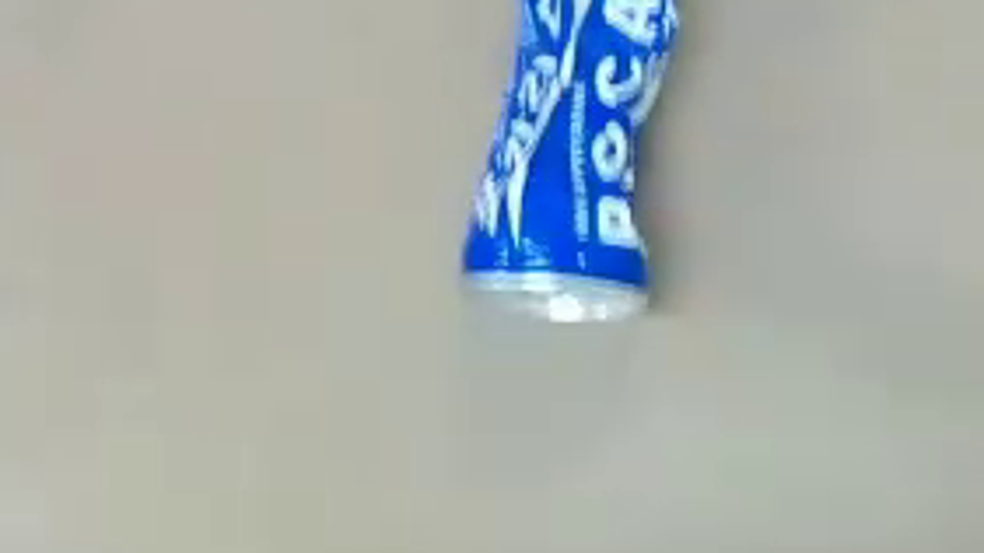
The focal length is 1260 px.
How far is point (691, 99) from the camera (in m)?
0.355
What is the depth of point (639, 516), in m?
0.350
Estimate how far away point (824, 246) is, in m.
0.343
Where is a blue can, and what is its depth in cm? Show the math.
Position in the image: (579, 71)
Edge pixels: (515, 41), (668, 58)
Size in pixels = √((668 - 515)² + (58 - 41)²) = 154 px
True size ≈ 4.2 cm
Distance = focal length × true size / size in pixels = 1260 × 4.2 / 154 = 34.4 cm
